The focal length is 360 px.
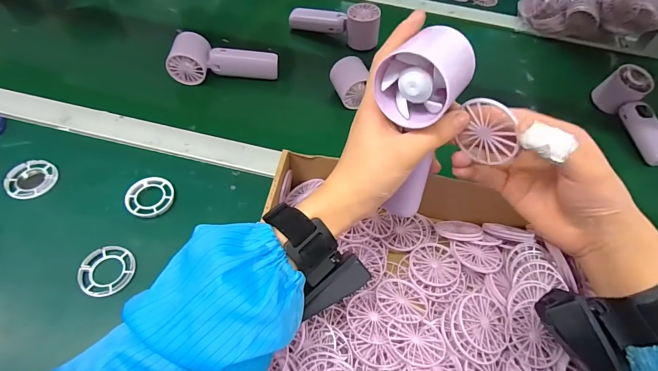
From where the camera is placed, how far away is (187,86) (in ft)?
1.78

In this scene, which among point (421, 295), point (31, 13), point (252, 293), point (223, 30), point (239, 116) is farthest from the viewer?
point (223, 30)

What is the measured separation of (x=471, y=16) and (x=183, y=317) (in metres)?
0.73

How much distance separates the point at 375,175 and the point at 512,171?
0.12m

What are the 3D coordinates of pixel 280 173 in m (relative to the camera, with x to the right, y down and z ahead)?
(-0.049, -0.012, 0.361)

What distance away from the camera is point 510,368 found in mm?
316

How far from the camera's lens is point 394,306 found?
0.34 m

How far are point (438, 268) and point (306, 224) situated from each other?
7.11 inches

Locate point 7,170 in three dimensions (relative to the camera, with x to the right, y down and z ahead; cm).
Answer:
(-38.5, -1.8, 42.9)

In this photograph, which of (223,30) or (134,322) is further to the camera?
(223,30)

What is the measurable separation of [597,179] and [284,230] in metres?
0.21

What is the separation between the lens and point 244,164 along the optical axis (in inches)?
18.28

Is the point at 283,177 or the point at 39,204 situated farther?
the point at 39,204

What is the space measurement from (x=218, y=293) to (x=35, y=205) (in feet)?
1.11

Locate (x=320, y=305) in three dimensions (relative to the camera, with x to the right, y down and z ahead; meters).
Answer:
(-0.007, 0.095, 0.286)

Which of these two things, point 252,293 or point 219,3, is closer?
point 252,293

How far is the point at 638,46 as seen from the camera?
0.66 m

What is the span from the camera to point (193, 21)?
0.85 meters

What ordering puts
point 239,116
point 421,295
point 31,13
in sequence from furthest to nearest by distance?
point 31,13, point 239,116, point 421,295

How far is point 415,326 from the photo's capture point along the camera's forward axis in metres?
0.33

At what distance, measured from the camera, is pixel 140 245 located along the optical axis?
0.42 m

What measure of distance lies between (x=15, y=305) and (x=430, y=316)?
16.70 inches

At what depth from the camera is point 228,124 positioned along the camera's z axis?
1.979 ft
